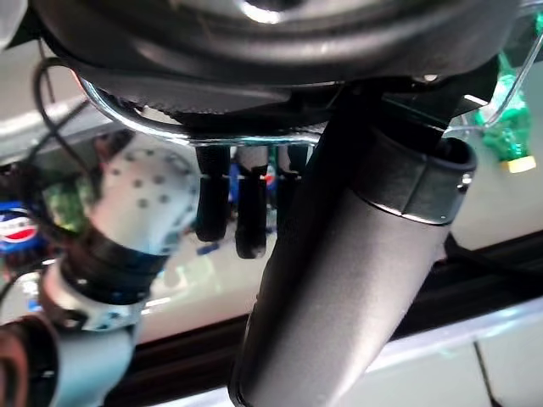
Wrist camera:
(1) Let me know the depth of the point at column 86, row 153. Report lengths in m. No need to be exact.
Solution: 0.45
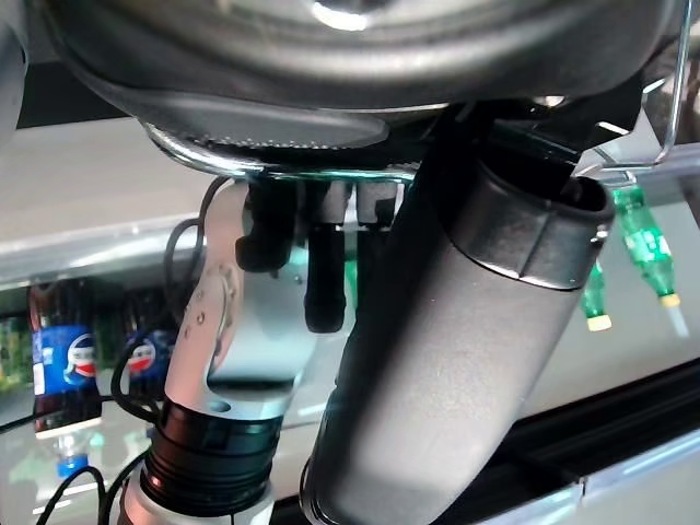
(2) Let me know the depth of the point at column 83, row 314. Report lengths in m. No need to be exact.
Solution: 0.43
